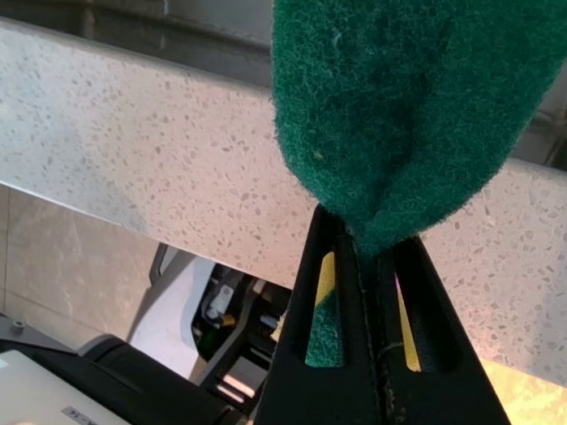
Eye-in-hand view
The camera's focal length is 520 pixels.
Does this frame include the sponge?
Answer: yes
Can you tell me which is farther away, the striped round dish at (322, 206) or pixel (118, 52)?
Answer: no striped round dish in view
